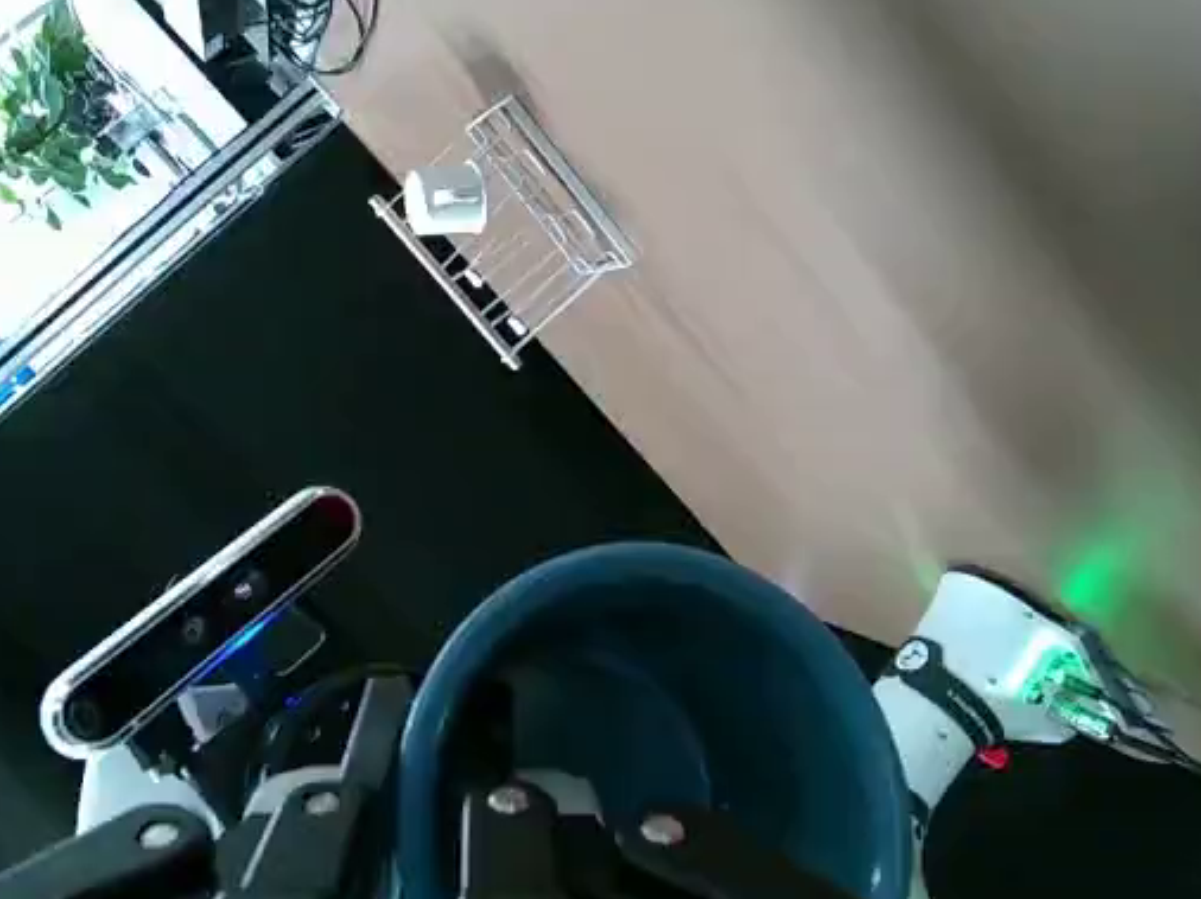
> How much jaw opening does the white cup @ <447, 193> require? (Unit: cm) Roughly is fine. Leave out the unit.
9
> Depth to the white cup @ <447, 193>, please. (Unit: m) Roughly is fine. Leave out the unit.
0.96
